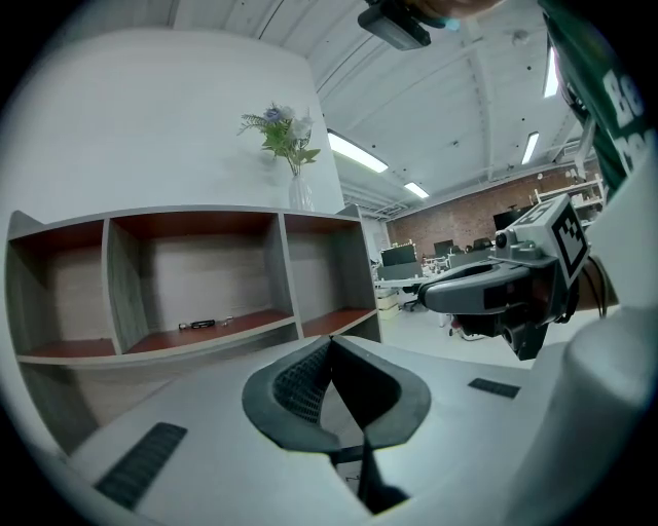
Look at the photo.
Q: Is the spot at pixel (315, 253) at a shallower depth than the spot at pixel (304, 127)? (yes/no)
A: No
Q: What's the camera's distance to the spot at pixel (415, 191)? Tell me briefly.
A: It's about 334.2 cm away.
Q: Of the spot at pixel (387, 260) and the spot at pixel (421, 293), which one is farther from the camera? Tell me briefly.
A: The spot at pixel (387, 260) is the more distant one.
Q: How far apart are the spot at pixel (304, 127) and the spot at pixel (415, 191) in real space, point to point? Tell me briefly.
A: About 395.8 cm.
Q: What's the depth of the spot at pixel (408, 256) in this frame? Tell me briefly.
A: That's 246.5 cm.
